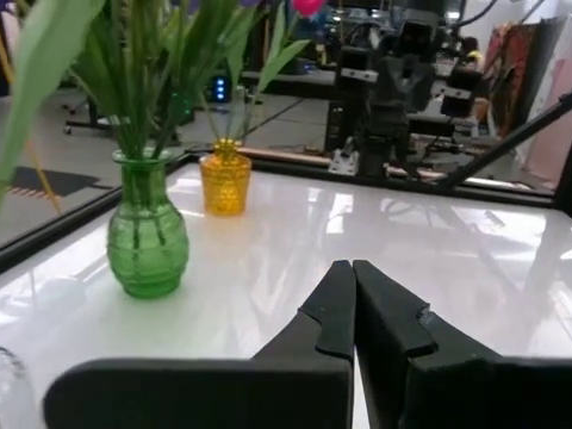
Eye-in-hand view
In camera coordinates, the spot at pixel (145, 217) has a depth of 14 in.
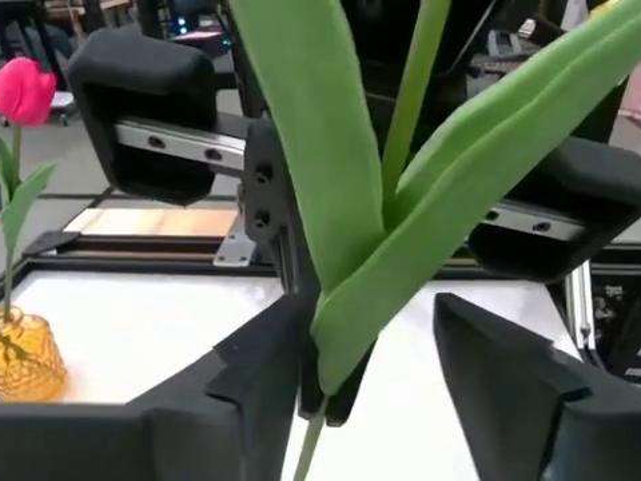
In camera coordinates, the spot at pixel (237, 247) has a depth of 25 in.
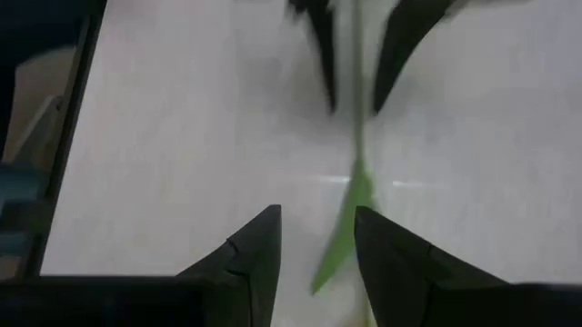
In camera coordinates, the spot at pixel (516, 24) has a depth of 11 in.
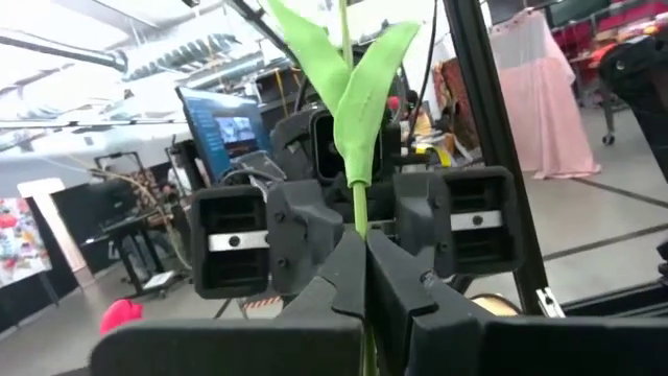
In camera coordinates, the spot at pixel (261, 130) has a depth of 66 in.
